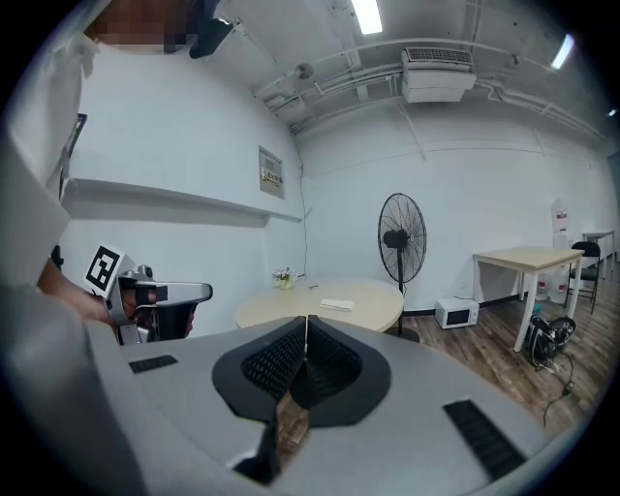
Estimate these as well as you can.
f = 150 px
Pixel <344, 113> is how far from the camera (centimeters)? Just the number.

187.7

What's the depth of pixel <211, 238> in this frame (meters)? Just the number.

1.064

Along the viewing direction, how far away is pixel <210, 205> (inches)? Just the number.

42.0

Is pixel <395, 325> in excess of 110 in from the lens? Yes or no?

no

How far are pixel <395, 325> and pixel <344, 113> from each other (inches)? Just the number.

124.6

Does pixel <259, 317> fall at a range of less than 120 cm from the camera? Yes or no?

yes

